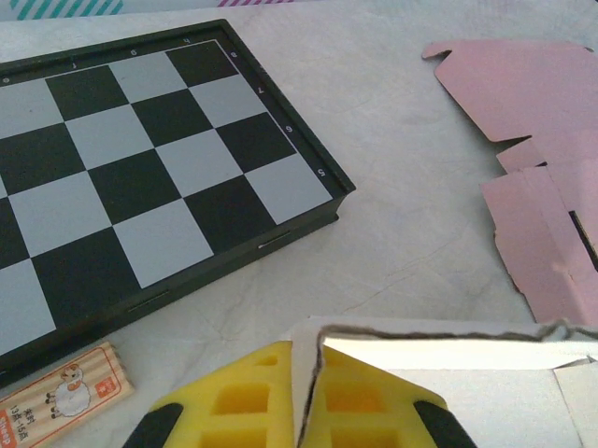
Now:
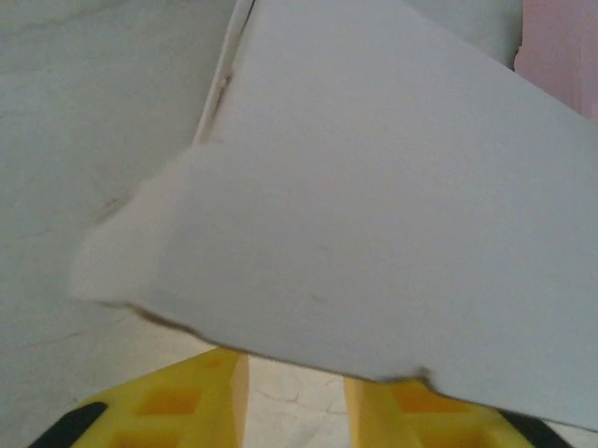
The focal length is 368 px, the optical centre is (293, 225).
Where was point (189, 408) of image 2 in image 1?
on the gripper
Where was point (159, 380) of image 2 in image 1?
on the gripper
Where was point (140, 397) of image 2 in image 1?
on the gripper
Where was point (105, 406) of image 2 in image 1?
on the gripper
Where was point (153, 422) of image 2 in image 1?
on the gripper
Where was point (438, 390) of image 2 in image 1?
on the gripper
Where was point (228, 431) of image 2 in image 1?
on the gripper
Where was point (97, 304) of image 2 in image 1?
out of view
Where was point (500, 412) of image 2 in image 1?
on the gripper
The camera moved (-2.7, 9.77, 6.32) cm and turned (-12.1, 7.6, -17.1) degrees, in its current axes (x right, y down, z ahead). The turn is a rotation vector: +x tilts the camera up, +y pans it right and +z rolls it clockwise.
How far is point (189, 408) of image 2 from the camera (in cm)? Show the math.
In image 1: it moves with the camera, so can't triangulate
Depth by eye ≈ 7.1 cm
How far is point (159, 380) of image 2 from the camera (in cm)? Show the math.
In image 1: it moves with the camera, so can't triangulate
Depth by eye ≈ 7.1 cm
